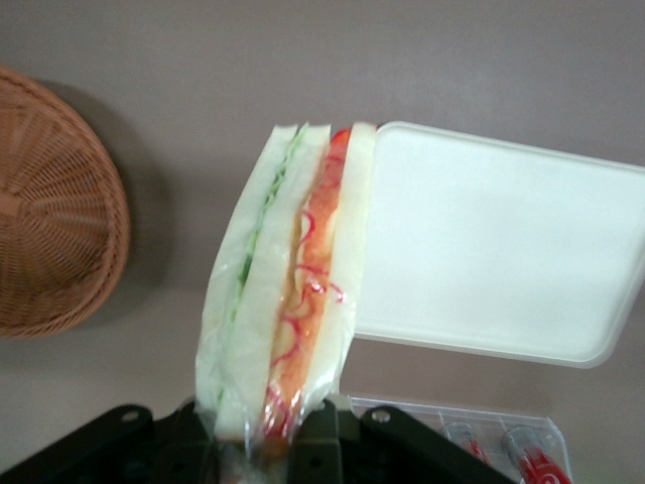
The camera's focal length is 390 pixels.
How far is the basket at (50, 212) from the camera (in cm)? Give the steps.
Actual size ≈ 24.3 cm
Edge pixels: (66, 103), (66, 328)
Size in the image = 328 - 103 = 225 px
Distance = focal length · actual size / size in the image = 390 · 24.3 / 225 = 42.1 cm
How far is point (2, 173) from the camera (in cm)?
42.5
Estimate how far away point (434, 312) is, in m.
0.506
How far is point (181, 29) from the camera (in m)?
0.407
